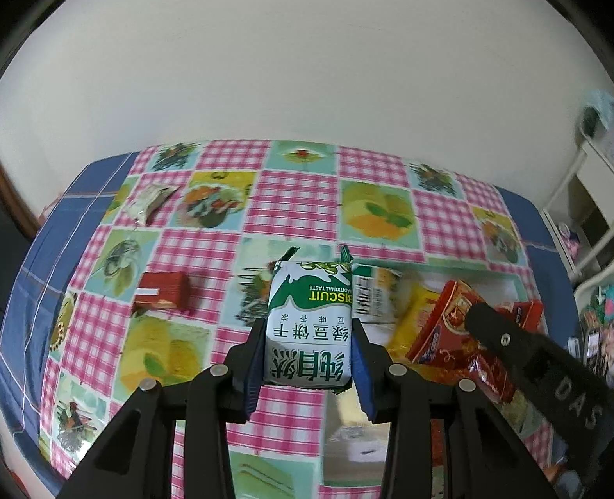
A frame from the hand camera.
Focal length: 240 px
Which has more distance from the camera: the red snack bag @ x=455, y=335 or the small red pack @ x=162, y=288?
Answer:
It's the small red pack.
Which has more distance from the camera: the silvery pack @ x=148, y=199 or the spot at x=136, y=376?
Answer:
It's the silvery pack @ x=148, y=199.
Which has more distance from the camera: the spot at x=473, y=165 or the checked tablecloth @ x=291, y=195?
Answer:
It's the spot at x=473, y=165.
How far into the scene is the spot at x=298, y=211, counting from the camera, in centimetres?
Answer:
32.9 centimetres from the camera.
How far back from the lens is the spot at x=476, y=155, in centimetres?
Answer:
That's 38.4 centimetres.
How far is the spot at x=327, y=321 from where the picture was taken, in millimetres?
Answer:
Roughly 107 millimetres from the viewpoint.
